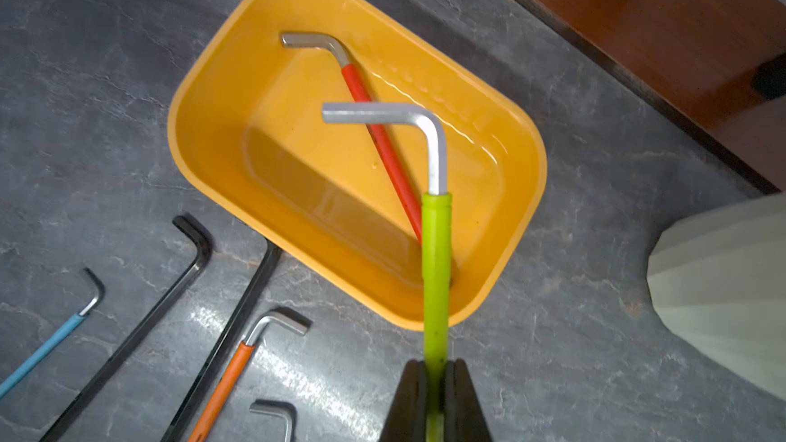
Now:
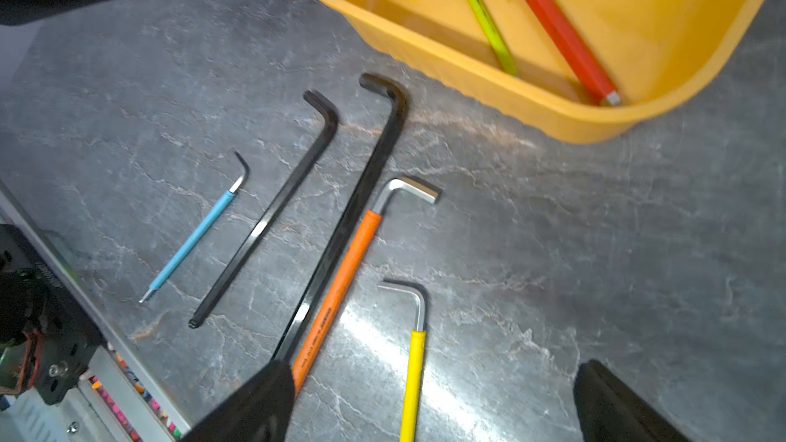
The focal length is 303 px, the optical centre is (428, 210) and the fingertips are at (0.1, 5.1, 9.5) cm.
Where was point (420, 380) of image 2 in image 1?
out of view
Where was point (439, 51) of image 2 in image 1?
[284, 245]
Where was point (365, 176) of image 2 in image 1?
[241, 307]
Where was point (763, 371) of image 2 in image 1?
out of view
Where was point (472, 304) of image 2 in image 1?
[333, 417]
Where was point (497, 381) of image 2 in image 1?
out of view
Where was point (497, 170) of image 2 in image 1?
[358, 306]
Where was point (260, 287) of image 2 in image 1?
[120, 413]
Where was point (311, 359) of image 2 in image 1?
out of view
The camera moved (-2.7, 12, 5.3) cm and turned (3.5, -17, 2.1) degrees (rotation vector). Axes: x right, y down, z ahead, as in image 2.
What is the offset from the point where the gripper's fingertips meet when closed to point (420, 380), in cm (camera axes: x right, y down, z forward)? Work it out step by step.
Same point in image 1: out of view, so can't triangulate
Estimated depth ≈ 19.9 cm
Right of the camera ≈ -0.5 cm
Down from the camera ≈ 10.5 cm
From the fingertips = (right, down, depth) − fingertips = (-0.5, 10.5, 19.9) − (0.1, 5.1, 9.5) = (-0.6, 5.4, 10.4) cm
Between the fingers? no
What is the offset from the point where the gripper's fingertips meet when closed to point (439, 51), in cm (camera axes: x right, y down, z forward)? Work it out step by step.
Same point in image 1: (284, 245)
Lens distortion: small
With the camera's turn undone = (284, 245) rotated by (-3.5, 17, -2.1) degrees = (384, 263)
Disparity in y = 263 − 51 = 212 px
Pixels from centre = 263 − 210 = 53 px
Depth = (focal length × move down − pixels from centre × move ahead) / disparity = (303 × 12 − 53 × 5.3) / 212 = (3636 − 280.9) / 212 = 3355.1 / 212 = 15.8 cm
Right of the camera ≈ 0.6 cm
Down from the camera ≈ -7.7 cm
From the fingertips = (right, down, depth) − fingertips = (0.6, -7.7, 15.8) − (0.1, 5.1, 9.5) = (0.5, -12.8, 6.3) cm
Between the fingers? no
